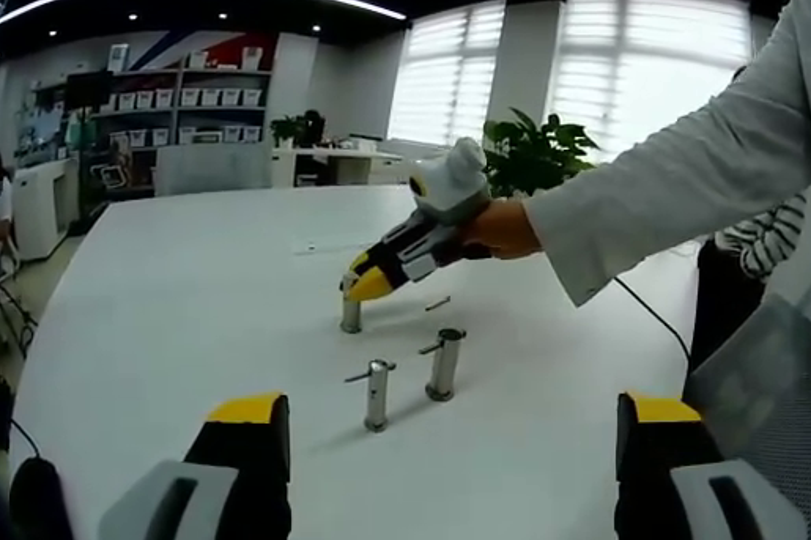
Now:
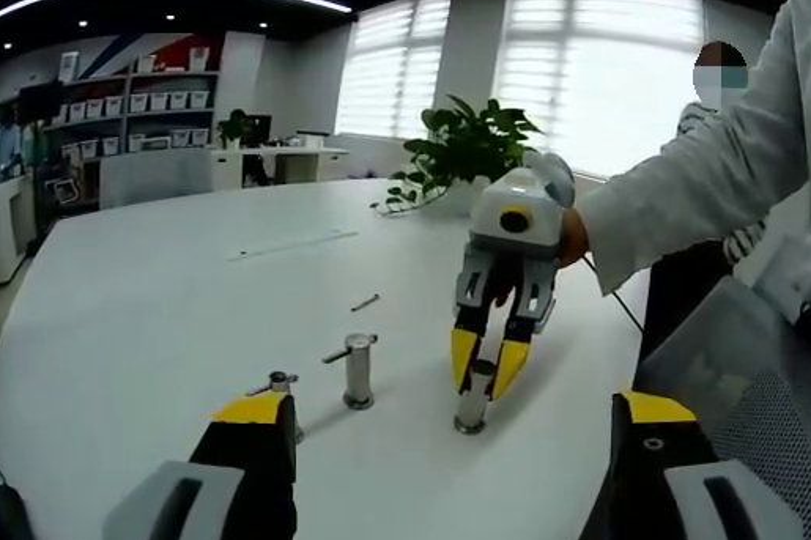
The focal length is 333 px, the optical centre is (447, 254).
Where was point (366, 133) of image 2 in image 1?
[419, 139]
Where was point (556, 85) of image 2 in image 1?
[609, 101]
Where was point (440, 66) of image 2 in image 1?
[494, 77]
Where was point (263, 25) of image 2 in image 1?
[316, 29]
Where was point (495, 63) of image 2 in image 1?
[549, 76]
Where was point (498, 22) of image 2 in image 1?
[551, 35]
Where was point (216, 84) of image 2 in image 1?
[269, 83]
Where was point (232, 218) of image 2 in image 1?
[295, 214]
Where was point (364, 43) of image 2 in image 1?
[418, 50]
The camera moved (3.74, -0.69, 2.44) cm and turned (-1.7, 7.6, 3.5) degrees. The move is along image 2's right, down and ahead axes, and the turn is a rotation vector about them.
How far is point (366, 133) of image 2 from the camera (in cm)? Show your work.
In image 1: (419, 139)
Lens distortion: too large to triangulate
Estimated depth ≈ 373.6 cm
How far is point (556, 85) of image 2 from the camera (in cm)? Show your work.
In image 1: (609, 101)
Lens distortion: too large to triangulate
Estimated depth ≈ 231.1 cm
